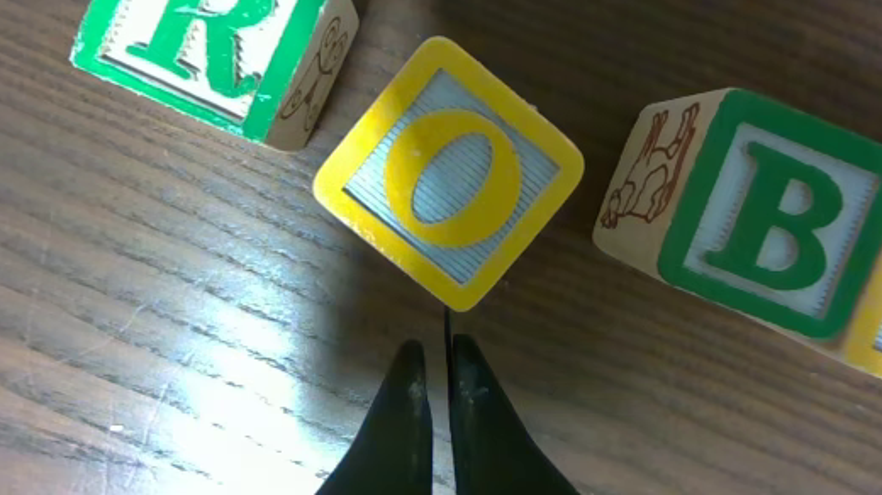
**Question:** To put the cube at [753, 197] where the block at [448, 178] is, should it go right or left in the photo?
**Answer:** Left

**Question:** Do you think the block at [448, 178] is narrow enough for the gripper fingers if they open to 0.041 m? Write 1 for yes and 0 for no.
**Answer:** 1

